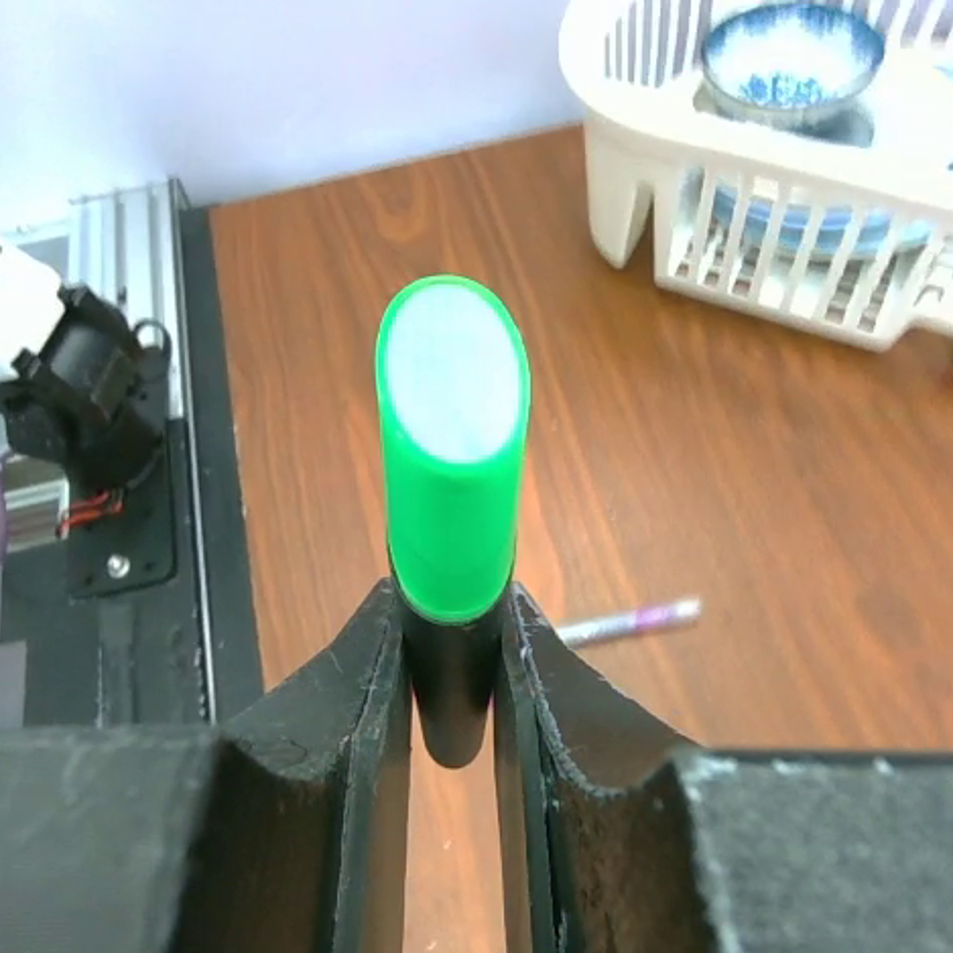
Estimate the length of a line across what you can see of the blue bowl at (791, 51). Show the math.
Physical span ≈ 11.4 cm
Edges: (704, 60), (876, 71)
Apparent span = √((876 - 704)² + (71 - 60)²) = 172 px
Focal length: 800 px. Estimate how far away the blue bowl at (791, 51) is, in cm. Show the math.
Distance = focal length × physical span / apparent span = 800 × 11.4 / 172 = 53.0 cm
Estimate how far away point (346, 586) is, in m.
0.509
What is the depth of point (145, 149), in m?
0.681
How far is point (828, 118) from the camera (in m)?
0.530
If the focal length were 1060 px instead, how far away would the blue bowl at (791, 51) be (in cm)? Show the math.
Distance = focal length × physical span / apparent span = 1060 × 11.4 / 172 = 70.3 cm
